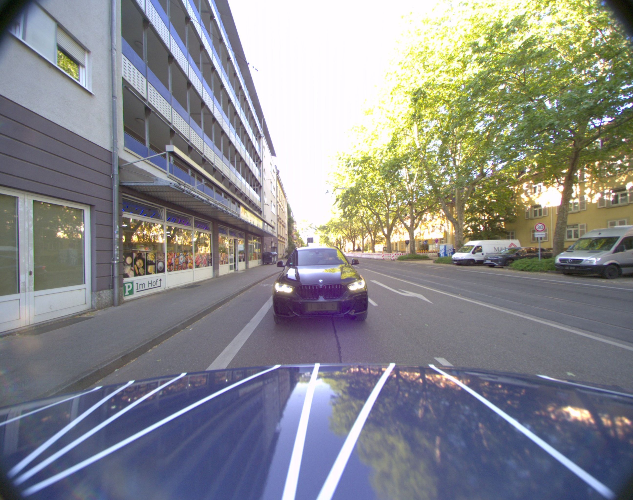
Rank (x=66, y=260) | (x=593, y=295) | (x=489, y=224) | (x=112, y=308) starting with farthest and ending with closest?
(x=489, y=224)
(x=593, y=295)
(x=112, y=308)
(x=66, y=260)

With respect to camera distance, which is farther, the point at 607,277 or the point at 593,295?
the point at 607,277

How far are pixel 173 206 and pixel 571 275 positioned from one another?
20.0 metres

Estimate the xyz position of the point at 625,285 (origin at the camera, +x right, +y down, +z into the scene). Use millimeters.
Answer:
(13643, 1454, 9868)

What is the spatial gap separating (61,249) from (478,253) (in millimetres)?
25904

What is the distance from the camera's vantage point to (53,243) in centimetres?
451

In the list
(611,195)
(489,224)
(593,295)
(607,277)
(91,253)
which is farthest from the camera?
(489,224)

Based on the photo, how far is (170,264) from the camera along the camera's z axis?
8.19 meters

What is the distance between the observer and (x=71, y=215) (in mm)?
4862

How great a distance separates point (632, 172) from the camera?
19100 mm

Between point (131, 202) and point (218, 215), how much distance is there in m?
3.62

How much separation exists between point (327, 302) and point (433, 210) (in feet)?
142

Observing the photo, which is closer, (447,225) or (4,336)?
(4,336)

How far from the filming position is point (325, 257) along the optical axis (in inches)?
252

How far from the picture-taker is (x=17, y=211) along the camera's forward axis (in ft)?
12.8

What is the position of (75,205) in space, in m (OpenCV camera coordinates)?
(-5.19, -1.00, 4.77)

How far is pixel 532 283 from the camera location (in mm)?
9988

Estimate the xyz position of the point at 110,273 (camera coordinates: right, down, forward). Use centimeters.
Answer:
(-511, 52, 549)

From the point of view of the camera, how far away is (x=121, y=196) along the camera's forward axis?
19.5 feet

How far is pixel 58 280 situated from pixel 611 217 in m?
36.3

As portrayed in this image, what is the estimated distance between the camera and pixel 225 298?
7.67 meters

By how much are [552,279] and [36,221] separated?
63.8 feet

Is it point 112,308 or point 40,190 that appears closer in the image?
point 40,190
